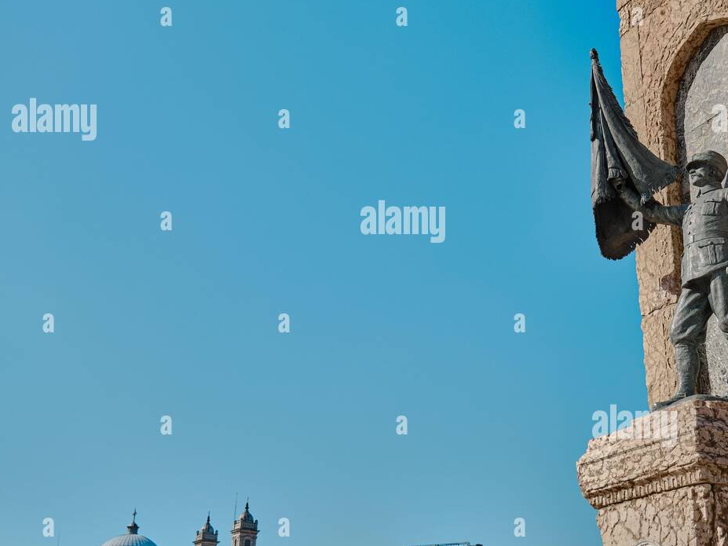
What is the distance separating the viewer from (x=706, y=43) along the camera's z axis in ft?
27.5

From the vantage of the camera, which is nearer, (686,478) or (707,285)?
(686,478)

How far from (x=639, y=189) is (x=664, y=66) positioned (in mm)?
1581

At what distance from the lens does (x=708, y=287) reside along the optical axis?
7.00m

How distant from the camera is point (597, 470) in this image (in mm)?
6679

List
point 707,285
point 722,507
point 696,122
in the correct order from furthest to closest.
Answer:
point 696,122, point 707,285, point 722,507

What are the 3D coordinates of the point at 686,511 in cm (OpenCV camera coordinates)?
(193, 142, 592)

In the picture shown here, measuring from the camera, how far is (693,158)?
732cm

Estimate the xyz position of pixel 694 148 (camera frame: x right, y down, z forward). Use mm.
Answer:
(2754, -1040, 8220)

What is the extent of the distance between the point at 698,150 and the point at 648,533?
343cm

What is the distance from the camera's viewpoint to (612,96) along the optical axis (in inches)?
317

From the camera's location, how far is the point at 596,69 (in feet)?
27.0

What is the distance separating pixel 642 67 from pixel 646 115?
519 millimetres

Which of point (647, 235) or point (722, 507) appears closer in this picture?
point (722, 507)

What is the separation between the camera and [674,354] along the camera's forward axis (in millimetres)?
7742

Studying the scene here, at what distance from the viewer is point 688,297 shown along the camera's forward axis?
711cm

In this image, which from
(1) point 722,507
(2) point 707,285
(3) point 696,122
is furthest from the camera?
(3) point 696,122

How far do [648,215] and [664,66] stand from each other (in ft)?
5.68

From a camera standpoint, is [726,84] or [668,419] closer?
[668,419]

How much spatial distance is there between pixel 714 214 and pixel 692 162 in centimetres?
51

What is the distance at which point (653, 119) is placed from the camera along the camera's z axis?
8608 mm

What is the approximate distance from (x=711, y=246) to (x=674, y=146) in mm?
1751

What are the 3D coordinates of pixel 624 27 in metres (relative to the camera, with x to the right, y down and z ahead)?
(2.44, -2.29, 9.25)
